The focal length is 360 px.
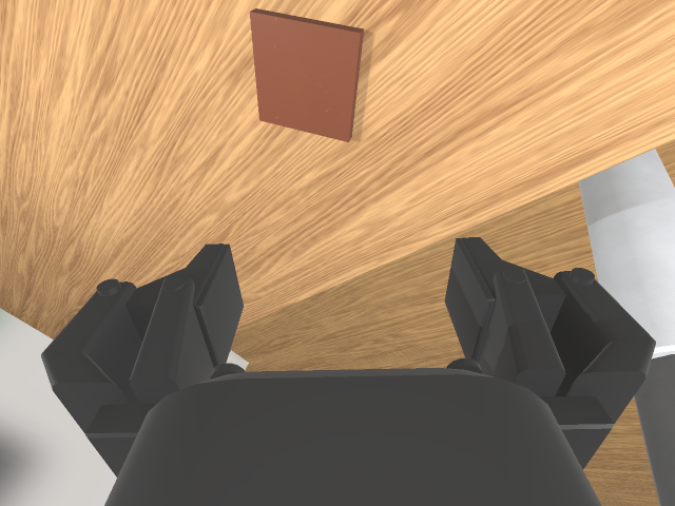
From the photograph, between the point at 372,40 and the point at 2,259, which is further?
the point at 2,259

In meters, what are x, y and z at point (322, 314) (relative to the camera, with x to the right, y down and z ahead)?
(-0.074, 0.298, 1.764)

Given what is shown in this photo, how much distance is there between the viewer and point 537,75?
0.200 m

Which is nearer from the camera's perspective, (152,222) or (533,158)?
(533,158)

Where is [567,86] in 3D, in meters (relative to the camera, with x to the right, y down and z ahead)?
(0.126, -0.091, 0.199)

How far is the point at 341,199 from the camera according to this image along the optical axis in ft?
1.006

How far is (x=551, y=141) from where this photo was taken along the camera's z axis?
0.725ft

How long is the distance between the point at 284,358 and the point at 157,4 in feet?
7.202

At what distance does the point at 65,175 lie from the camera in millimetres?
414

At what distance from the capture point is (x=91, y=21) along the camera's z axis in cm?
26.7

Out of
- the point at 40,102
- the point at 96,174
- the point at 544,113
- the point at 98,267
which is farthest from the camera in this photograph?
the point at 98,267

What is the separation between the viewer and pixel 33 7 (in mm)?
275

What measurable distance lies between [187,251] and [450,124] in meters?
0.339

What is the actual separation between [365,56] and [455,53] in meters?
0.052

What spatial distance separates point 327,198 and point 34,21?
264 millimetres

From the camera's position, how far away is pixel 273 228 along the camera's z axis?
36.0 cm

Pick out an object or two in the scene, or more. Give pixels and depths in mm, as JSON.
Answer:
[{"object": "tile", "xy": [306, 73], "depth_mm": 233}]

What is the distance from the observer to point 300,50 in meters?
0.224
